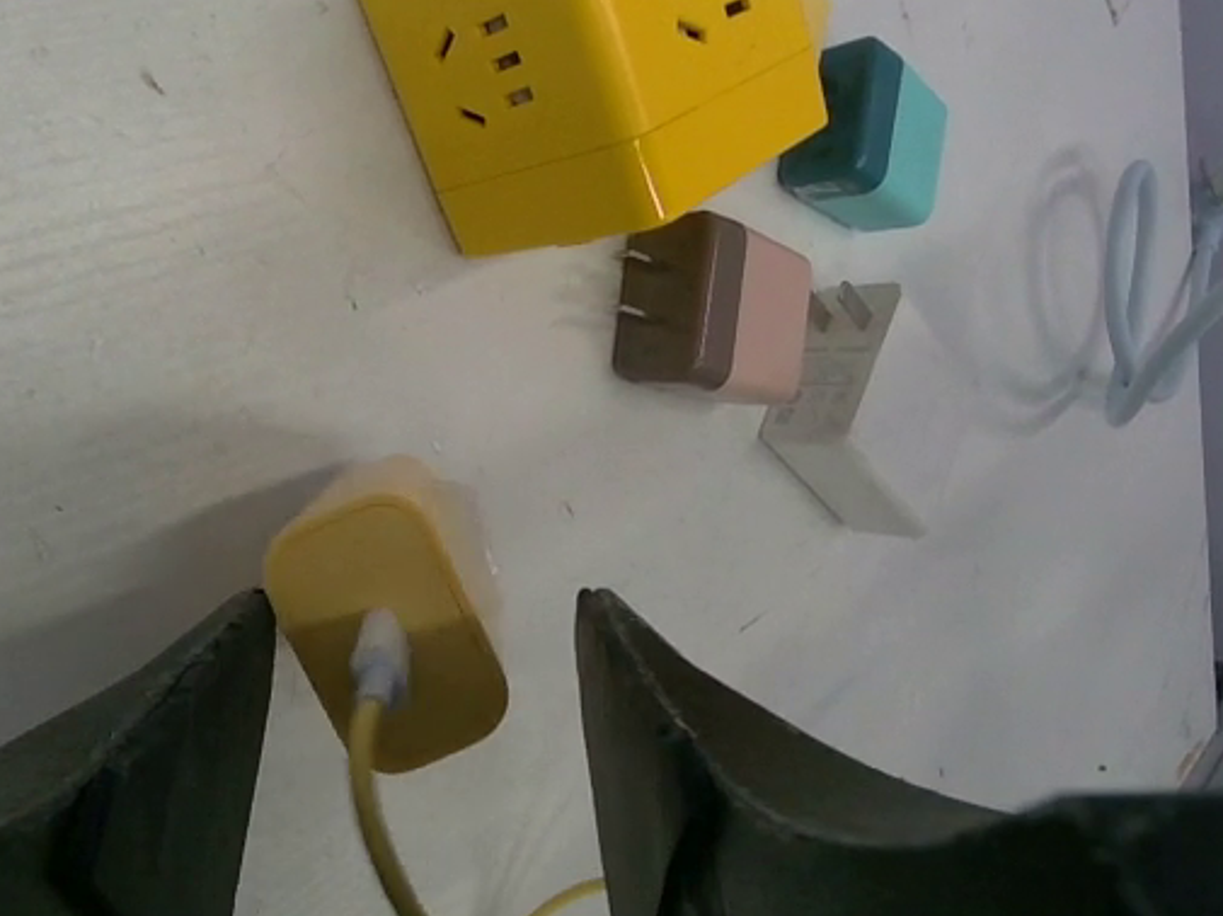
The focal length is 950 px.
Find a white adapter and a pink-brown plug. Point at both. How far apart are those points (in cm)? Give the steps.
White adapter: at (841, 439), depth: about 25.3 cm
Pink-brown plug: at (713, 306), depth: about 21.7 cm
Gap in the image plane: about 5.3 cm
Depth gap = 25.3 - 21.7 = 3.6 cm
Total distance = sqrt(gap in the image plane^2 + depth gap^2) = sqrt(5.3^2 + 3.6^2) = 6.4 cm
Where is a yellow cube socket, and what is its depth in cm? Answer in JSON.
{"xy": [599, 39], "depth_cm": 15.0}
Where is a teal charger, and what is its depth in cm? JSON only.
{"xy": [860, 132], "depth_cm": 25.4}
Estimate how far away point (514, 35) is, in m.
0.160
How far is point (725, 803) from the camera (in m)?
0.072
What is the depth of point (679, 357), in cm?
21.9
